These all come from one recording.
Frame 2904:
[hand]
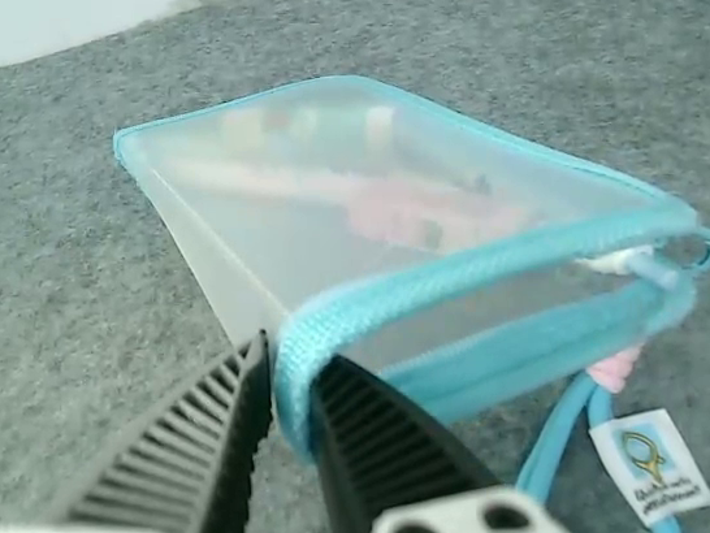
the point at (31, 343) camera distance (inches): 8.7
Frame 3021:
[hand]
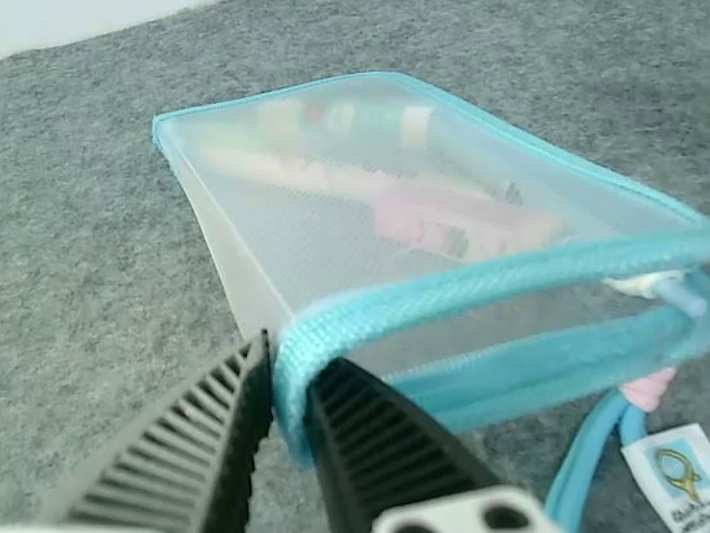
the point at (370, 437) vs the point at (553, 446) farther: point at (553, 446)
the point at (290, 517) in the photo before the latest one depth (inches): 6.9
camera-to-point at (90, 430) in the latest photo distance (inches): 7.8
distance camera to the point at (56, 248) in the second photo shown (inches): 9.7
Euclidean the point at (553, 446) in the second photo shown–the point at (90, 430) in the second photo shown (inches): 5.9
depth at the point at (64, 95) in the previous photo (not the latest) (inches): 12.2
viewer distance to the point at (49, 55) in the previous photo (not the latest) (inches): 13.2
